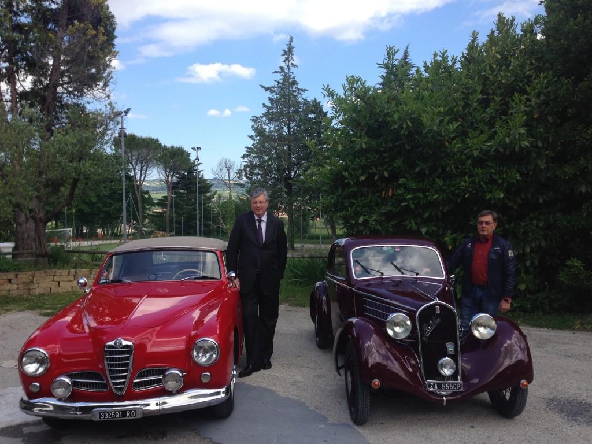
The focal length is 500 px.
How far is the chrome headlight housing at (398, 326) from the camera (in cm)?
439.1
